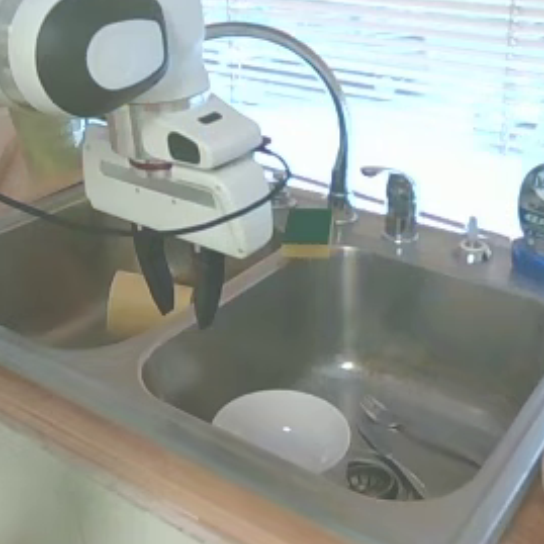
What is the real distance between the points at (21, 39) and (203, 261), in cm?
24.4
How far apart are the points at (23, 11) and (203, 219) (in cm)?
21.1
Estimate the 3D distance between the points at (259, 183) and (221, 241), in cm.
5.8
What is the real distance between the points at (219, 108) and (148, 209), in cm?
11.3
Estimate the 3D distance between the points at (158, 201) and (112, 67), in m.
0.167
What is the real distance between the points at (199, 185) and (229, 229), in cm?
4.3
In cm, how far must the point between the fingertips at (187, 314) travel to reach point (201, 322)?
3.4
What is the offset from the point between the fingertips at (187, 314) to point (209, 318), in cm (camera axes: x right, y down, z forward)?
2.4, 0.1, -2.7
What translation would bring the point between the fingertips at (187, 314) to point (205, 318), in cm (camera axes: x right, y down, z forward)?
2.1, 0.0, -3.2
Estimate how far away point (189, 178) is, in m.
0.627
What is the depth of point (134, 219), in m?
0.712
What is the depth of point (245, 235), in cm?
63.0
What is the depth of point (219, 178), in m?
0.611
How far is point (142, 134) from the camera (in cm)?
62.1
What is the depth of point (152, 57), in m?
0.560
